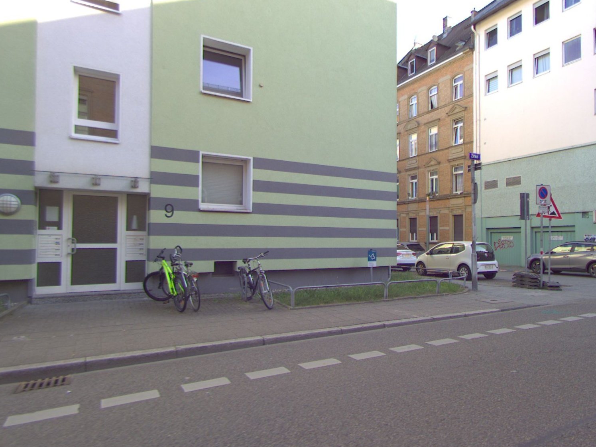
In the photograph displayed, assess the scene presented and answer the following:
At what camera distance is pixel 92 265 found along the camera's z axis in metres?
9.05

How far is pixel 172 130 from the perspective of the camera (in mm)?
9338

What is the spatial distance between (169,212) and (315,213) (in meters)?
3.79

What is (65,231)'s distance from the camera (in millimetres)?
8815

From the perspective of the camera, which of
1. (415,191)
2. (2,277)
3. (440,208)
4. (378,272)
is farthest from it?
(415,191)

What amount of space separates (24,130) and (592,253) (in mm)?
19435

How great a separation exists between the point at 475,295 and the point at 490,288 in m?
1.77

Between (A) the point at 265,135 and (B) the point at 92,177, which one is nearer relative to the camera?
(B) the point at 92,177

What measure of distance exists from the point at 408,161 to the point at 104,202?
86.3ft

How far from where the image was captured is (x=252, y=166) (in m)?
10.2

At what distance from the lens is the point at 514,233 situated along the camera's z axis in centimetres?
2309

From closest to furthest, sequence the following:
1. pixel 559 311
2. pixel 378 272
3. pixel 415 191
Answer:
pixel 559 311 < pixel 378 272 < pixel 415 191

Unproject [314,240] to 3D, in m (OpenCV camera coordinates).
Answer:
(0.48, 0.46, 10.87)

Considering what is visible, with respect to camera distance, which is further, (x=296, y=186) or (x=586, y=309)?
(x=296, y=186)

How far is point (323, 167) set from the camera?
36.5 feet

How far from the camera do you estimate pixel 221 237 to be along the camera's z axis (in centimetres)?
980

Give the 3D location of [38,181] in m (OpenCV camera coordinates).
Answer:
(-5.14, -0.81, 8.30)

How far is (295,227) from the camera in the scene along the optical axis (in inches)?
420

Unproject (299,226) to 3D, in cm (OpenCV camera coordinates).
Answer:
(7, 7, 1072)

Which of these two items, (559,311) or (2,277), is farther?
(2,277)

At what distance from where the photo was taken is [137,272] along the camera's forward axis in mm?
9389

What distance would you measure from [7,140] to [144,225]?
2925mm

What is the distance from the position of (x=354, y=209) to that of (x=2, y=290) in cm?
819
